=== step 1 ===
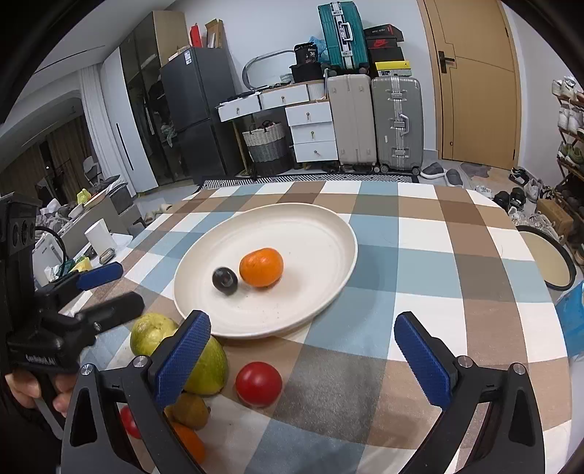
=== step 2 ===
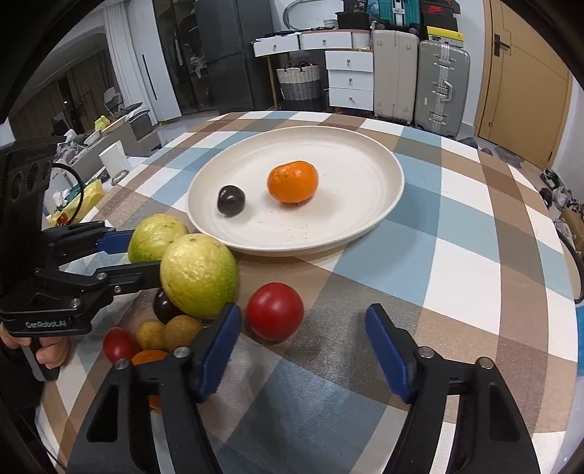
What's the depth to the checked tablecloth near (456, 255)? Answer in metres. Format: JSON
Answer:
{"estimate_m": 0.144}
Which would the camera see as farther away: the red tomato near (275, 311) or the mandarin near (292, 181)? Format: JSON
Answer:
{"estimate": "mandarin"}
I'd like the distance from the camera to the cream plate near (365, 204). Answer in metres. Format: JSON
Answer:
{"estimate_m": 0.180}
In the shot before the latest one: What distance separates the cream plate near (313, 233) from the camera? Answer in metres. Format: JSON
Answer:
{"estimate_m": 0.265}
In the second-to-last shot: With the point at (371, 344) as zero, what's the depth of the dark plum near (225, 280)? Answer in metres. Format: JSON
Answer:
{"estimate_m": 0.053}
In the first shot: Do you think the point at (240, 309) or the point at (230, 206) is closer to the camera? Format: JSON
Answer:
{"estimate": "point at (240, 309)"}
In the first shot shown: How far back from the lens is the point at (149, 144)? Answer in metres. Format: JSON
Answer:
{"estimate_m": 2.052}
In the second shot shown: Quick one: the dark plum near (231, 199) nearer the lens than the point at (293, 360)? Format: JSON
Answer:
{"estimate": false}
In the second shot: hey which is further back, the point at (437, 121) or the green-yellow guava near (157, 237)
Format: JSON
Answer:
{"estimate": "point at (437, 121)"}
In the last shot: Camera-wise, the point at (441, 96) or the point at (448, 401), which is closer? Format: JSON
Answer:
{"estimate": "point at (448, 401)"}
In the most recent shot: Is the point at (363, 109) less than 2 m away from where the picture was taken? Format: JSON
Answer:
{"estimate": true}
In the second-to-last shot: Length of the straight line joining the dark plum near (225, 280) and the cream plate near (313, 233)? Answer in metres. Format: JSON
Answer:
{"estimate_m": 0.116}
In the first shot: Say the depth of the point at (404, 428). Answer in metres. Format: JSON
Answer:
{"estimate_m": 0.096}
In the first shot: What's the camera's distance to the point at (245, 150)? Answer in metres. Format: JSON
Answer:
{"estimate_m": 1.919}
